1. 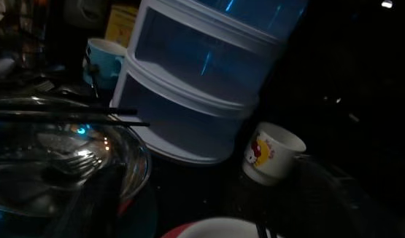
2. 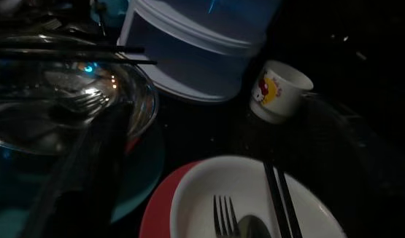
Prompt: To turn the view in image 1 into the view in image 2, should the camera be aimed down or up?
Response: down

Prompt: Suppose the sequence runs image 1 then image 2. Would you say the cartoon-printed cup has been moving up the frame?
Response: yes

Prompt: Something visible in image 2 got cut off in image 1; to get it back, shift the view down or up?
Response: down

